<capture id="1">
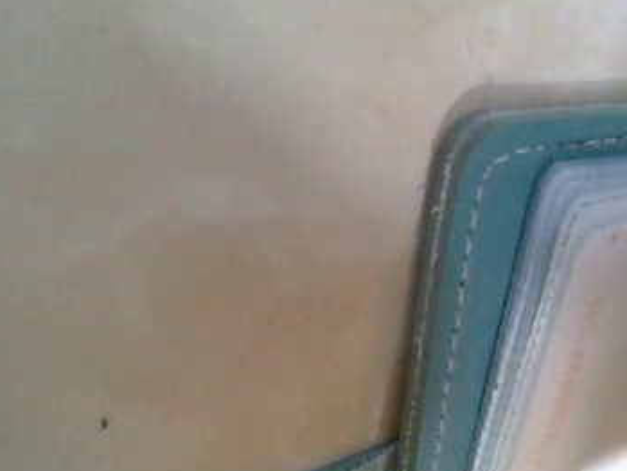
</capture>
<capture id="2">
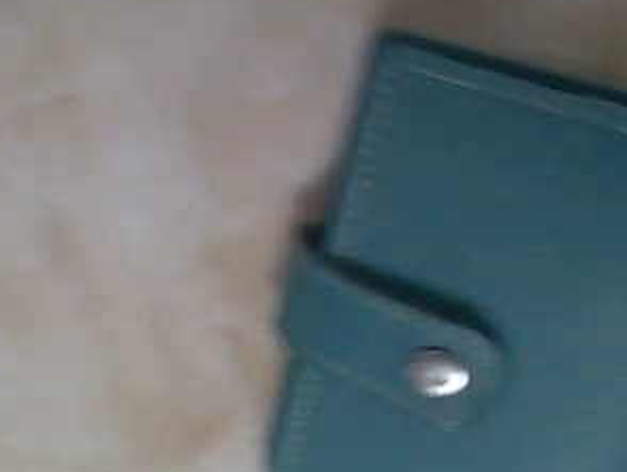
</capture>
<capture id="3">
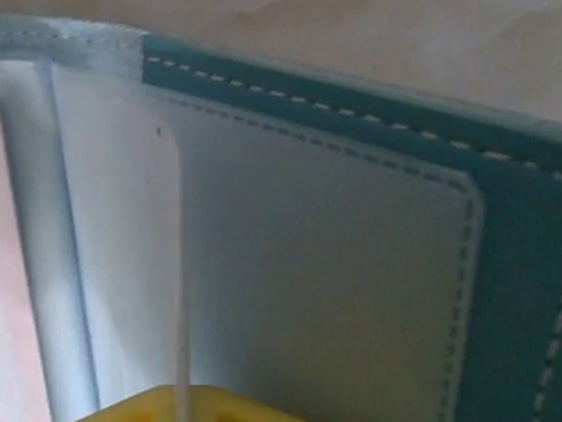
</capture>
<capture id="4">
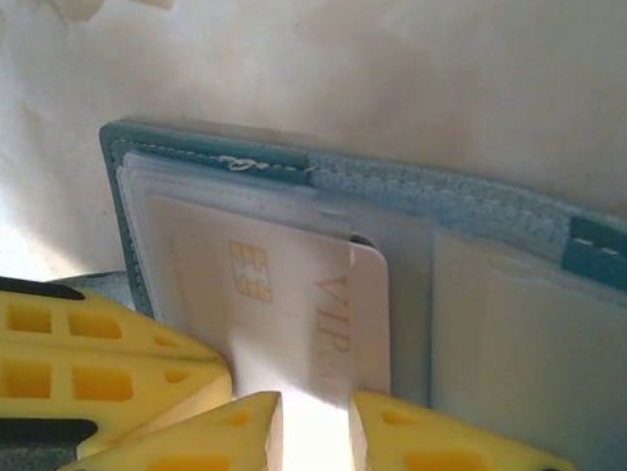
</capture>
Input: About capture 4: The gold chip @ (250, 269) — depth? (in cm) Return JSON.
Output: {"estimate_cm": 9.7}
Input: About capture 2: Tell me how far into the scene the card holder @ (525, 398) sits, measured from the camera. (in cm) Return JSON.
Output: {"estimate_cm": 15.3}
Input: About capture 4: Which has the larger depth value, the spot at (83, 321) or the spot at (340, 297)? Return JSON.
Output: {"estimate": "spot at (83, 321)"}
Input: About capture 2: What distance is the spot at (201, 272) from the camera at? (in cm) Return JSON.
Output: {"estimate_cm": 18.2}
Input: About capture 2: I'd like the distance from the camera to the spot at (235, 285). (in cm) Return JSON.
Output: {"estimate_cm": 18.1}
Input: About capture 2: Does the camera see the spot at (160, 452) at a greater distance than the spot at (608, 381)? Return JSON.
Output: {"estimate": true}
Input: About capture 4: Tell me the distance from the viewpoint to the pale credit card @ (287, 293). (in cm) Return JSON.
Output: {"estimate_cm": 9.3}
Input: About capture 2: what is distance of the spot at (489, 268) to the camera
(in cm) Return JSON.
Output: {"estimate_cm": 14.6}
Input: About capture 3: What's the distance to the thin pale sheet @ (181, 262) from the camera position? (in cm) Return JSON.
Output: {"estimate_cm": 10.0}
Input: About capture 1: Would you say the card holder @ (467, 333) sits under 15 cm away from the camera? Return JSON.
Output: {"estimate": true}
